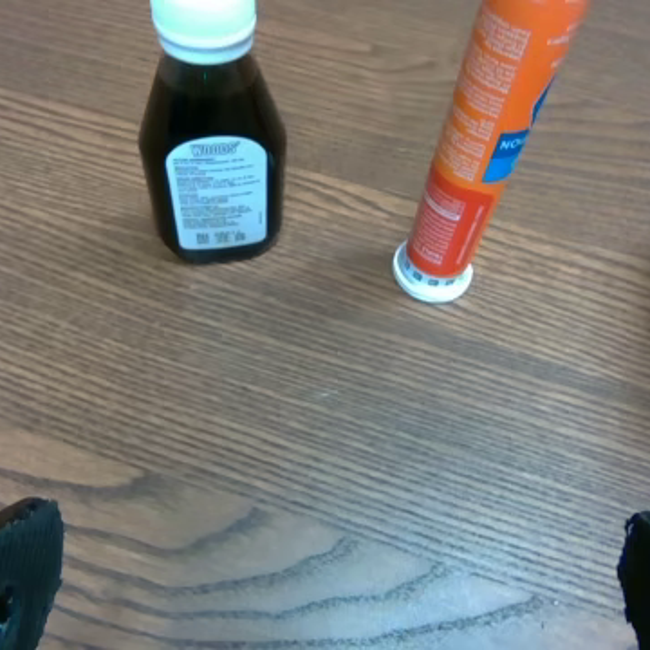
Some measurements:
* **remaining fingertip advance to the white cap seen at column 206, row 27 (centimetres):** 11.6
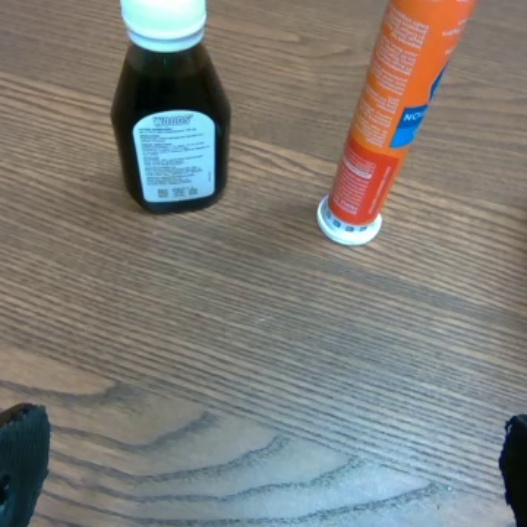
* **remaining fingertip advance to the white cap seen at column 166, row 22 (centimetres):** 11.6
